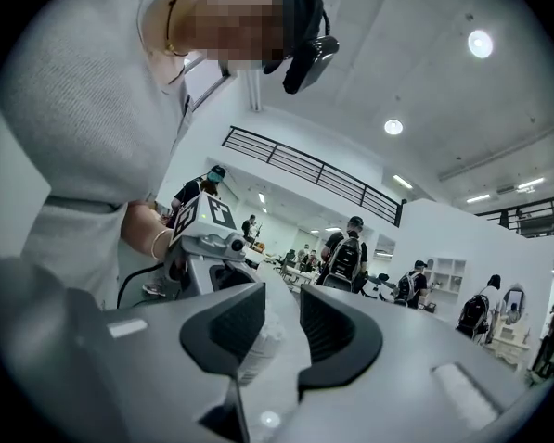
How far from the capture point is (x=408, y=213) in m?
3.152

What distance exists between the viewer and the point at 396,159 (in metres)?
3.955

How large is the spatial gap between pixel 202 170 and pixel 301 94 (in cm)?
419.8

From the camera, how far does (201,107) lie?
246.1cm

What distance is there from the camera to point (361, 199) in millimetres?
3833

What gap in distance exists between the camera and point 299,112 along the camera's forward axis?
13.255ft

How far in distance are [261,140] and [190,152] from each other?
2.058 meters

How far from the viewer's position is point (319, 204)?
3647mm

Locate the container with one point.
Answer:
[255, 350]

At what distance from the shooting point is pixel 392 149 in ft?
12.736

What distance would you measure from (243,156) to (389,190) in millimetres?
5800

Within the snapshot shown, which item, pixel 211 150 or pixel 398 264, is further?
pixel 211 150

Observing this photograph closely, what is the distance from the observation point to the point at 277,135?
395.1cm

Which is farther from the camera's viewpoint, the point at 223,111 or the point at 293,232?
the point at 293,232

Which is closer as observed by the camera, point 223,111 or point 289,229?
point 223,111

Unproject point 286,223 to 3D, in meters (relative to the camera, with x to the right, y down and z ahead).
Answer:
(0.525, 0.132, 7.913)

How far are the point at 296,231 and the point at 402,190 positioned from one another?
5.709 meters

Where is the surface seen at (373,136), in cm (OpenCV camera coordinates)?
(344.2, -303.0, 389.4)
